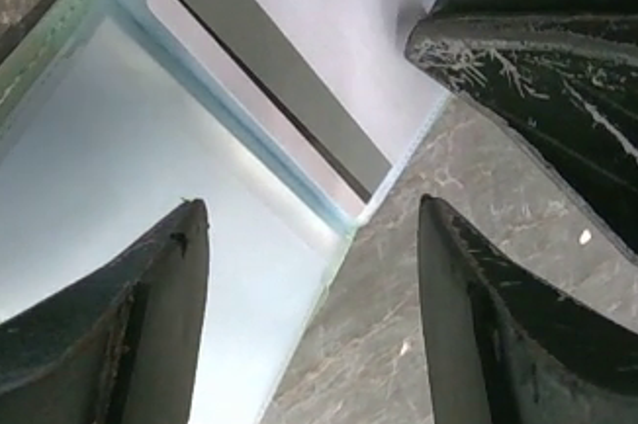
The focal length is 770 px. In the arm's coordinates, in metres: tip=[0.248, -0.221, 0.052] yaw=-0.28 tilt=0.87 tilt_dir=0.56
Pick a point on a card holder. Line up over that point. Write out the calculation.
Card holder: pixel (75, 178)
Where the gripper would land: (221, 181)
Offset right in the picture ≈ -0.033 m
Offset up in the picture ≈ 0.006 m
Picture right, in the arm's axes = (cos(yaw), sin(yaw)) = (cos(-0.28), sin(-0.28)) = (0.961, -0.276)
Picture up, in the arm's axes = (-sin(yaw), cos(yaw)) = (0.276, 0.961)
Move = offset right * picture right + offset up * picture up = -0.033 * (0.961, -0.276) + 0.006 * (0.276, 0.961) = (-0.030, 0.015) m
Goal = tip + move = (0.248, -0.221) + (-0.030, 0.015) = (0.218, -0.206) m
Distance to move = sqrt((-0.030)^2 + 0.015^2) = 0.034 m
Already lined up (within 0.02 m)? 0.034 >= 0.02, so no
